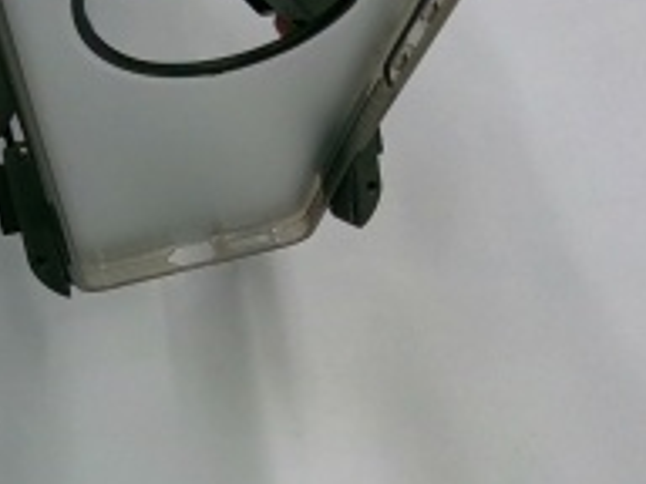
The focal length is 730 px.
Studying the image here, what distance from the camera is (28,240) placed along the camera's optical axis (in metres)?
0.18

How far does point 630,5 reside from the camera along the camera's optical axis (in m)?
0.39

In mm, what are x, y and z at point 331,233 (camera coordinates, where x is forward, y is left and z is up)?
(294, -2, 3)

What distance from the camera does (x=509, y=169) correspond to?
324 millimetres

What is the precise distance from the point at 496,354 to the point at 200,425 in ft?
0.37

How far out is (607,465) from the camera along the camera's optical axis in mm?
264

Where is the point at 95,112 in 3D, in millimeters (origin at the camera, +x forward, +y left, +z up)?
(142, 45, 26)

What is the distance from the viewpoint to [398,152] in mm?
320

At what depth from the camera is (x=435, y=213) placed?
307mm

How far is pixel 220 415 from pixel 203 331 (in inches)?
1.26

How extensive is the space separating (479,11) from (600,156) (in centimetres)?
9.6

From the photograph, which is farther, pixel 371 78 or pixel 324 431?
pixel 324 431

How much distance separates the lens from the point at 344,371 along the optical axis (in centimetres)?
26.6

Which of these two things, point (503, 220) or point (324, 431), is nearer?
point (324, 431)

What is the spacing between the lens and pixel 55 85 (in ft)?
0.42

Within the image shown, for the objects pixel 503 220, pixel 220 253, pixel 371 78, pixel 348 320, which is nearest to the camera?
pixel 371 78

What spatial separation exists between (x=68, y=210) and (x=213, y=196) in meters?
0.04

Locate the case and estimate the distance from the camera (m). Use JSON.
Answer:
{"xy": [217, 78], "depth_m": 0.147}
